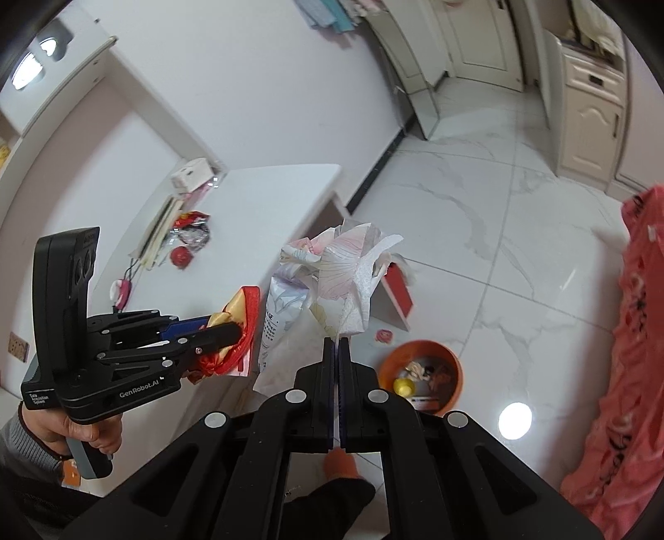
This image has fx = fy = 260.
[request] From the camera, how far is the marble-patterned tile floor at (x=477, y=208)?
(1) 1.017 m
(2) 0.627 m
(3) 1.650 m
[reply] (1)
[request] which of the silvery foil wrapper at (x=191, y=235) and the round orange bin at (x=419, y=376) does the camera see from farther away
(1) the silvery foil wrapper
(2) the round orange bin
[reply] (2)
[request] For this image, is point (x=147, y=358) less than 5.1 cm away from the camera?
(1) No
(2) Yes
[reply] (1)
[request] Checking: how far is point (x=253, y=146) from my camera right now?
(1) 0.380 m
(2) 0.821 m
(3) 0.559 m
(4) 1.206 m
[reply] (2)
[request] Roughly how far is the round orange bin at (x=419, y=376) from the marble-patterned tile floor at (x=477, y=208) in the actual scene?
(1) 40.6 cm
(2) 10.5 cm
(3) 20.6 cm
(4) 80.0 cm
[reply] (4)
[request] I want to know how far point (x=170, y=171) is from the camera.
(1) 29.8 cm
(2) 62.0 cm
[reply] (2)
